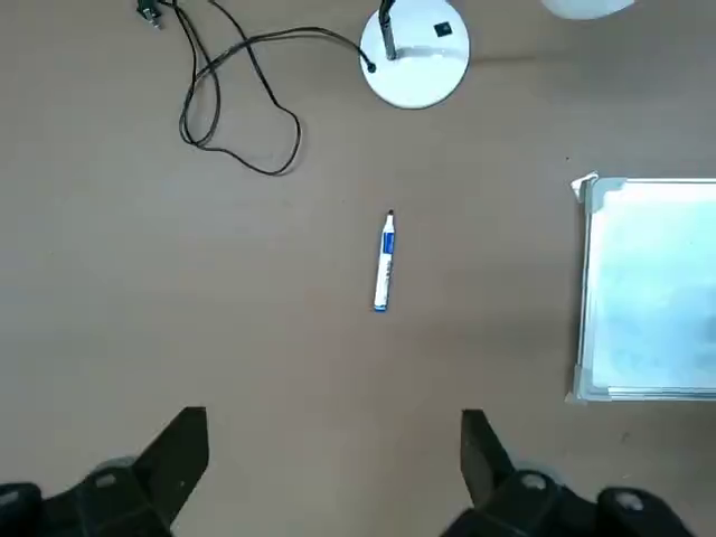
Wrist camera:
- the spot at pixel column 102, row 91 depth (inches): 23
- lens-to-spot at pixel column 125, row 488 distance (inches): 4
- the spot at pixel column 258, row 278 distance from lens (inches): 24
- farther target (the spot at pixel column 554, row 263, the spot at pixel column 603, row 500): spot at pixel column 554, row 263
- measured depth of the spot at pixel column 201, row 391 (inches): 24
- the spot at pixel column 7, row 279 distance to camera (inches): 24
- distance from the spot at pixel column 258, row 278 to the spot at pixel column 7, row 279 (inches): 14
